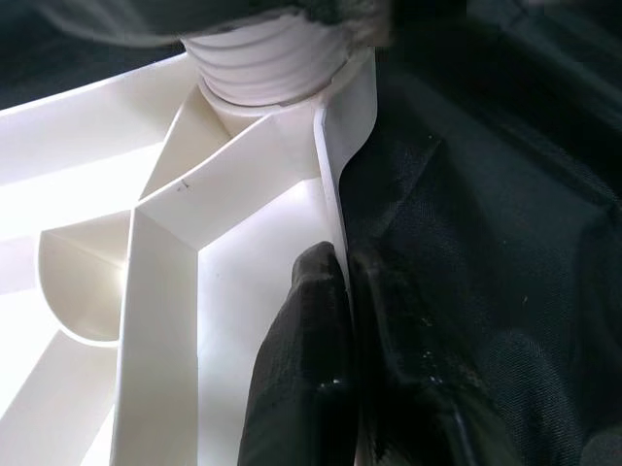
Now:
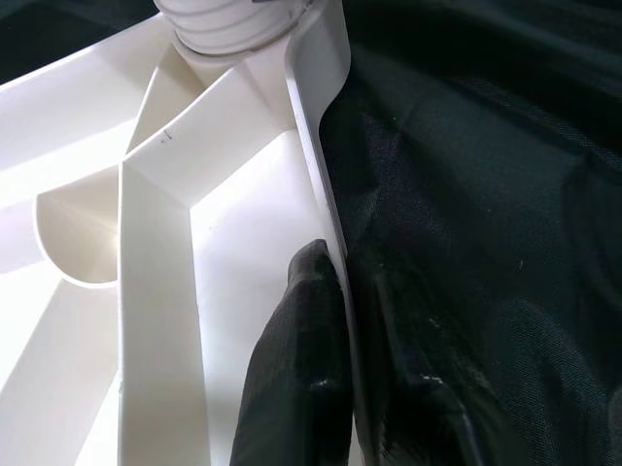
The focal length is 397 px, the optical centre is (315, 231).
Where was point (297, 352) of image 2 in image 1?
on the gripper
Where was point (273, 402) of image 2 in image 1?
on the gripper
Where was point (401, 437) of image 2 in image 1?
on the gripper
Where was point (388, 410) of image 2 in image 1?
on the gripper
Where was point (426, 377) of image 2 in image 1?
on the gripper
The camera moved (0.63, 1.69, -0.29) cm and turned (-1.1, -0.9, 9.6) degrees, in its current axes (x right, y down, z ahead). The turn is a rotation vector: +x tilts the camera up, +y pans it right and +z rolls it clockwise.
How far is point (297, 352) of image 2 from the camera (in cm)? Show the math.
Same point in image 1: it moves with the camera, so can't triangulate
Estimated depth ≈ 6.1 cm
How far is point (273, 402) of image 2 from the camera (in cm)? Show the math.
Same point in image 1: it moves with the camera, so can't triangulate
Estimated depth ≈ 5.7 cm
